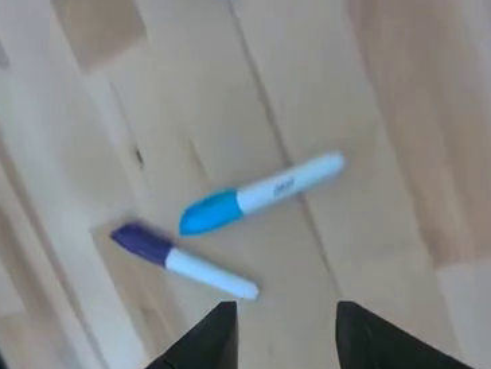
- Could you tell me how far to the left or right the marker at (233, 204) is from the fingers?
- 1.6 centimeters to the left
- What's the approach-axis offset to the marker at (233, 204) from the fingertips?
- 10.3 centimeters
